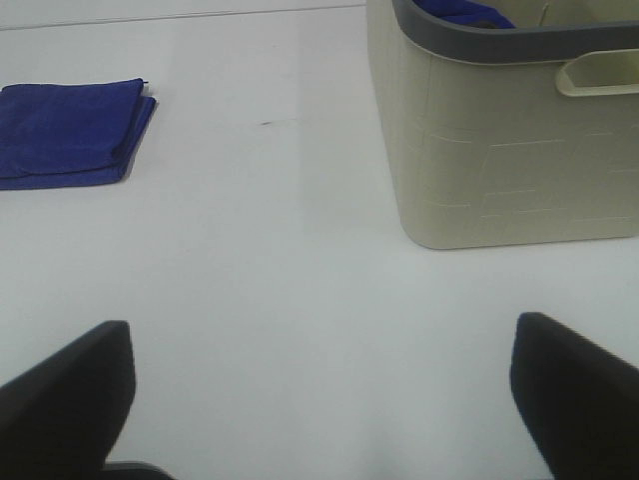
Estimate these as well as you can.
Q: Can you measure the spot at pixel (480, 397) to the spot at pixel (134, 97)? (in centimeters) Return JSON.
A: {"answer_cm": 46.7}
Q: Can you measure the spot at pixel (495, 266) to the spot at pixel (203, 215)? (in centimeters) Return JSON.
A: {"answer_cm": 26.6}
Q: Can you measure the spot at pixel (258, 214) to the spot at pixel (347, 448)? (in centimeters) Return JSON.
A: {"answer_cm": 22.1}
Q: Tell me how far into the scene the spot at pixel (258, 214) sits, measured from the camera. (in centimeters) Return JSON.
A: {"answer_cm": 46.8}
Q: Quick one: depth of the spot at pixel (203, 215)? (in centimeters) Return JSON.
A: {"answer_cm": 47.2}
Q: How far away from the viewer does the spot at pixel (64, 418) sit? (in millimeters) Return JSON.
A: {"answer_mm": 90}
